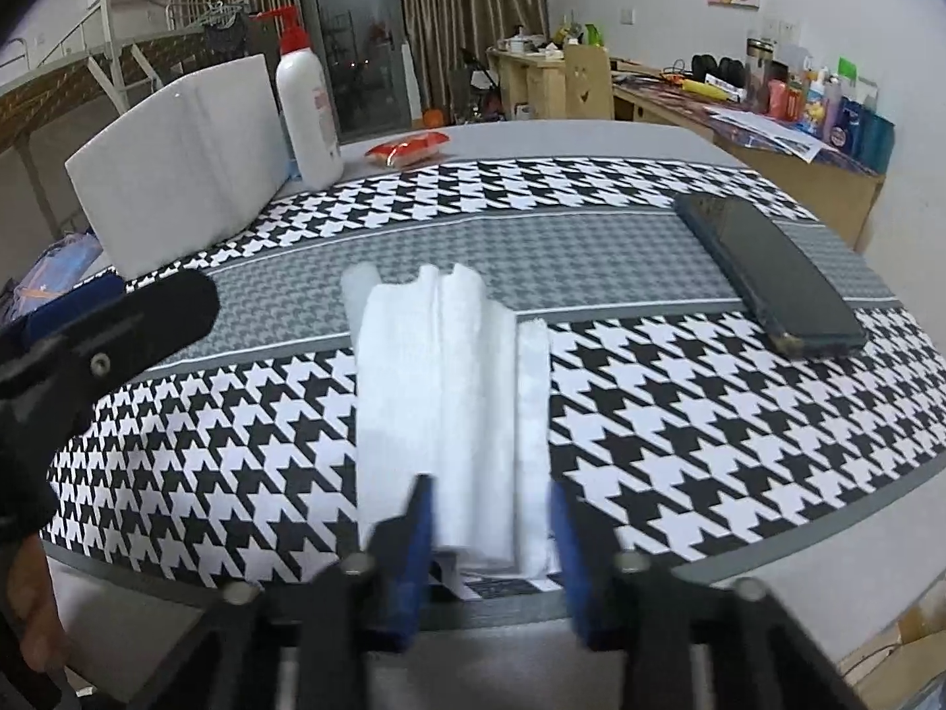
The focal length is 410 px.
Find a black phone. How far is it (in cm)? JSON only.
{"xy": [808, 321], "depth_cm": 16.1}
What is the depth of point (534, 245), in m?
0.233
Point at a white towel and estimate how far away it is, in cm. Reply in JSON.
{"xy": [453, 387], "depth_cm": 13.1}
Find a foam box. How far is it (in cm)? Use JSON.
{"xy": [189, 166], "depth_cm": 22.4}
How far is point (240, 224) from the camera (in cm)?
29.1
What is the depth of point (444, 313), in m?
0.145
